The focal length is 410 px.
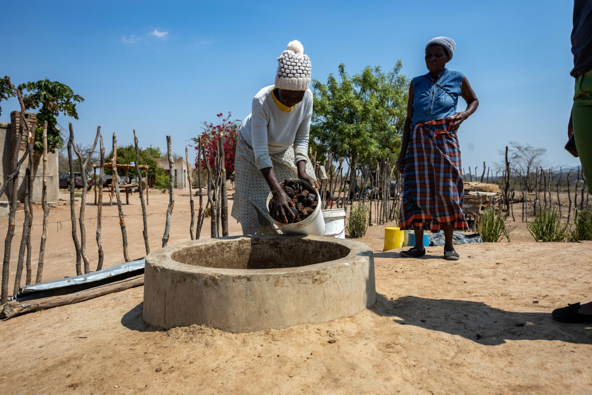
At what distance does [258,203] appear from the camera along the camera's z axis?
340cm

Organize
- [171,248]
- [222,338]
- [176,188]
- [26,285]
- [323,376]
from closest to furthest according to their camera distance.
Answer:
[323,376] → [222,338] → [171,248] → [26,285] → [176,188]

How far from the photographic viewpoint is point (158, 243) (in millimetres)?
8039

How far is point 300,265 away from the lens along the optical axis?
314cm

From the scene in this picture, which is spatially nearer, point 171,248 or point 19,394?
point 19,394

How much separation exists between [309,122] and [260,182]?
0.64m

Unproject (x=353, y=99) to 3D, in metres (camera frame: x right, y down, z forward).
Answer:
(2.37, -4.04, 16.97)

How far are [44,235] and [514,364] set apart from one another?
13.8 ft

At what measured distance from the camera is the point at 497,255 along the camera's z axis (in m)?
3.77

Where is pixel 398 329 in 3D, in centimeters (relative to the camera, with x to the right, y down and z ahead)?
(53, 69, 214)

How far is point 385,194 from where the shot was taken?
960cm

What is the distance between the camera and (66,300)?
3287 mm

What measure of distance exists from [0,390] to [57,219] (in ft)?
32.4

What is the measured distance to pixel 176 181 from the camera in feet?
109

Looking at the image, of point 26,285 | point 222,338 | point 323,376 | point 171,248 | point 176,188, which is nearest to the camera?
point 323,376

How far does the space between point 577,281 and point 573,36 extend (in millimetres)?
1759

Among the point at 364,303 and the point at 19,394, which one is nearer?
the point at 19,394

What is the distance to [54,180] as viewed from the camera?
12438 mm

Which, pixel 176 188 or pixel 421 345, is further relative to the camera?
pixel 176 188

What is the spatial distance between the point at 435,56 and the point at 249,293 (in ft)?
8.33

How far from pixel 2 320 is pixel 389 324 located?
288 centimetres

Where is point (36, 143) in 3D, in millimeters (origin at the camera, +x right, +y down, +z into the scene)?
(-6863, -1418, 10852)

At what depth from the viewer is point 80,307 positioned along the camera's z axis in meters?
3.17
